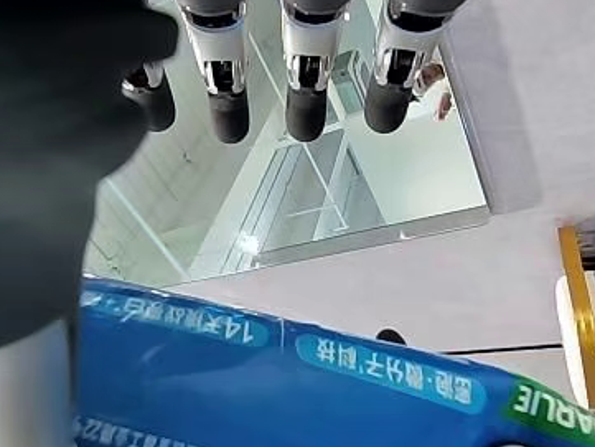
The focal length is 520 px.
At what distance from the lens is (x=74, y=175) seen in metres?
0.065

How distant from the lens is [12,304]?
0.215 ft

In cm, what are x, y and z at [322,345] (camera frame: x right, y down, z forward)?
(0.7, 3.5, 14.8)

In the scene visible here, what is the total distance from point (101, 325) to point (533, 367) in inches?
26.16

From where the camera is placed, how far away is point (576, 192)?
1.672ft

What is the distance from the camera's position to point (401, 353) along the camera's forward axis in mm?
139

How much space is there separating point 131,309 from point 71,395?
0.054 meters

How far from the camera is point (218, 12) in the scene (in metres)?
0.121

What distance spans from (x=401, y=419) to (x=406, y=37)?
9.8 centimetres

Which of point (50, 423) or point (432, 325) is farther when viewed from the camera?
point (432, 325)

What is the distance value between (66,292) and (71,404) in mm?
25

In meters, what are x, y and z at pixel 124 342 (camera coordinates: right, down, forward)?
(-0.044, 0.030, 0.131)

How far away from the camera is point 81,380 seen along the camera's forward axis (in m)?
0.124

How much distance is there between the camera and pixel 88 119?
0.063m

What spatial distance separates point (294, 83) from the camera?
0.176 m

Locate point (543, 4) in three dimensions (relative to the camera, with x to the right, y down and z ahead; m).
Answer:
(0.186, -0.167, 0.417)

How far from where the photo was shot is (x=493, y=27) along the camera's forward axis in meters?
0.438

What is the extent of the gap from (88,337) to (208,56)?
0.278 ft

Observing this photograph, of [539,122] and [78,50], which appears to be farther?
[539,122]

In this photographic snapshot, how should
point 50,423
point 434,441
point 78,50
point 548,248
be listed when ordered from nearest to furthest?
point 78,50, point 50,423, point 434,441, point 548,248

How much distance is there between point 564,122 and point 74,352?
18.98 inches

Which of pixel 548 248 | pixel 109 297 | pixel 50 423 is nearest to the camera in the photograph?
pixel 50 423

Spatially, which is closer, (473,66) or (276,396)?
(276,396)
